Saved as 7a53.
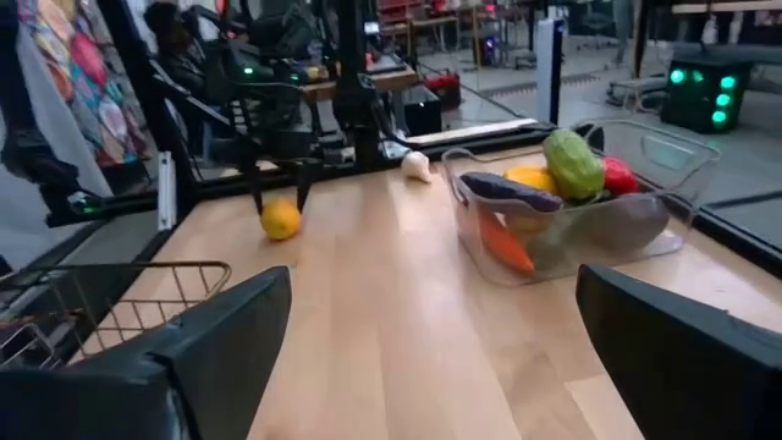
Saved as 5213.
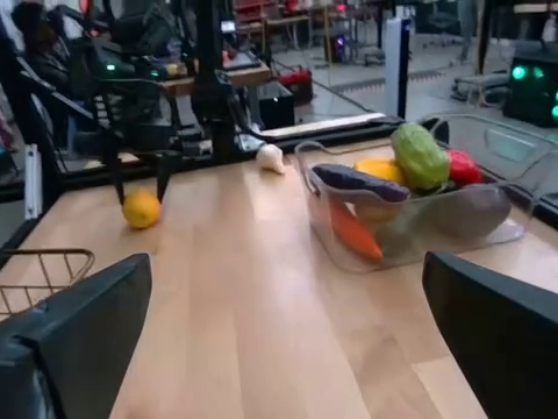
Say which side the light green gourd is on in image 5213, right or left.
right
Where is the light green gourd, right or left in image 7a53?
right
